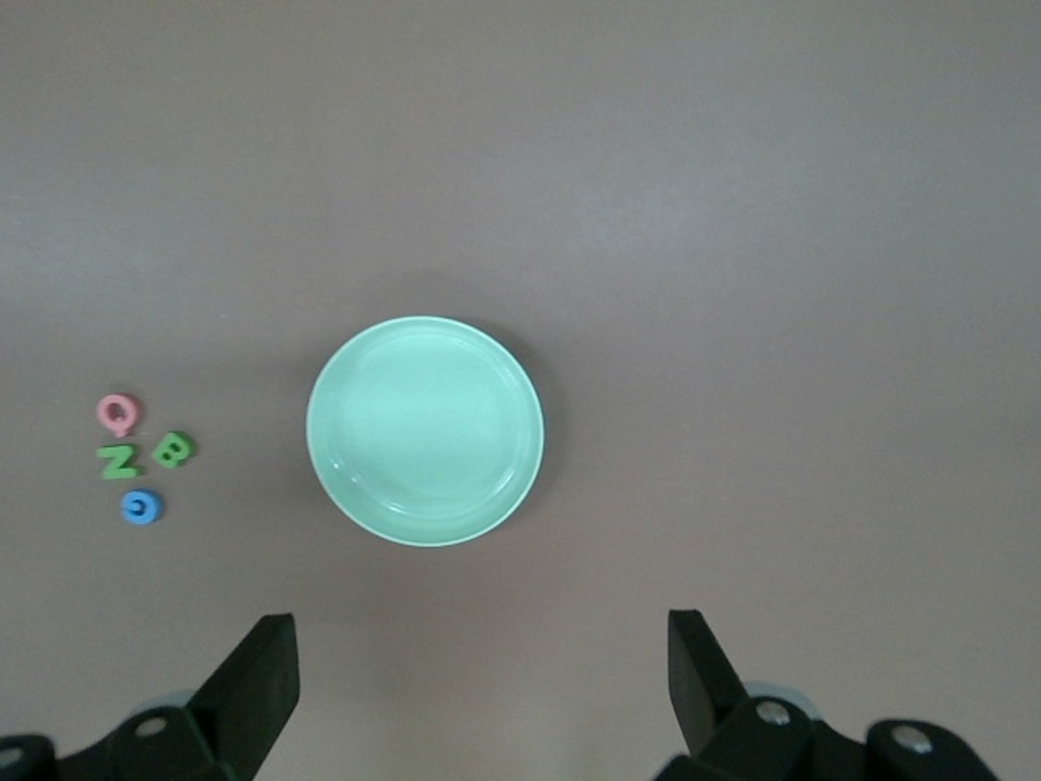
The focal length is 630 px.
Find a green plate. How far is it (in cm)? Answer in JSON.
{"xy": [425, 415], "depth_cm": 54.5}
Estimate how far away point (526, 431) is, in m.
0.54
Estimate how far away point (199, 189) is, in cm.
51.8
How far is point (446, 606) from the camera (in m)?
0.58
